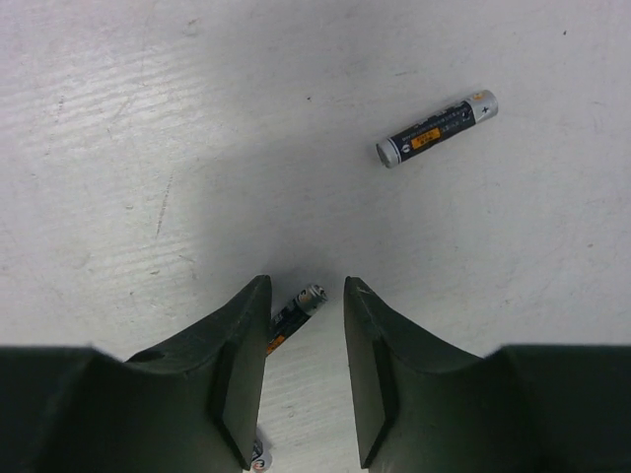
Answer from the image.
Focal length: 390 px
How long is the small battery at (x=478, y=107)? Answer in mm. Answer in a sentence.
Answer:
The longest measurement of the small battery at (x=478, y=107) is around 43 millimetres.
